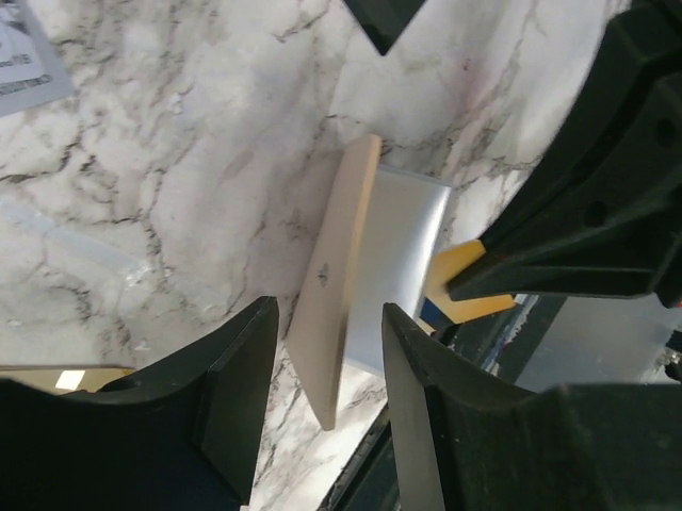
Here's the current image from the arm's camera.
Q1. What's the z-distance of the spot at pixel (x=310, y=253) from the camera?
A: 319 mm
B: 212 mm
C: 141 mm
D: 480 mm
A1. B: 212 mm

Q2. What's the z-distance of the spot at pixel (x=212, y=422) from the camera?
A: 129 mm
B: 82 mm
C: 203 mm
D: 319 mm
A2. B: 82 mm

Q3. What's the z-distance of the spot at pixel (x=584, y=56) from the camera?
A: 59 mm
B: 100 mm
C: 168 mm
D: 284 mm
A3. D: 284 mm

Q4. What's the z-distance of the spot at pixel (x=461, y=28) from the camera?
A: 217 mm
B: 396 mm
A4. A: 217 mm

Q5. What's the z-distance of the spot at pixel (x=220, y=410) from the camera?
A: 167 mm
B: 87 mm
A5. B: 87 mm

